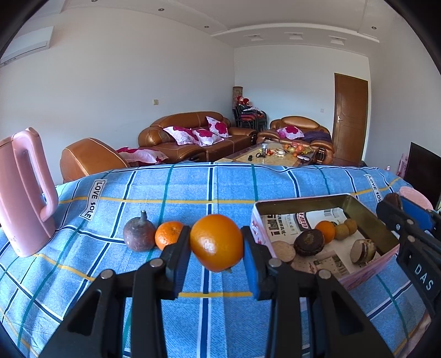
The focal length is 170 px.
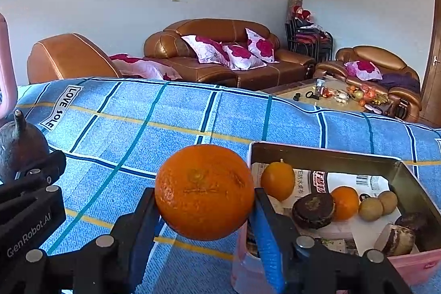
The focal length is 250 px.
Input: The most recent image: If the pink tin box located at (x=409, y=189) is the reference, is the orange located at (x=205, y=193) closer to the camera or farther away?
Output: closer
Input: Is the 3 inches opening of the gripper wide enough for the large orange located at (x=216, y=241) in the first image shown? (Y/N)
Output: Y.
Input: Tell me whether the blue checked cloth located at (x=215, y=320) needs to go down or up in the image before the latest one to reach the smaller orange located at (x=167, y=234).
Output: up
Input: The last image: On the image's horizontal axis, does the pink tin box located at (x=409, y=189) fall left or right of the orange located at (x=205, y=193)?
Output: right
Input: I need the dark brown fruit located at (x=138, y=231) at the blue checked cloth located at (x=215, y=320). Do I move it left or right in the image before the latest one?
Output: right
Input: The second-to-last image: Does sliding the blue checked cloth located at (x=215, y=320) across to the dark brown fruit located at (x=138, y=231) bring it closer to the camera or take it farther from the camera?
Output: farther
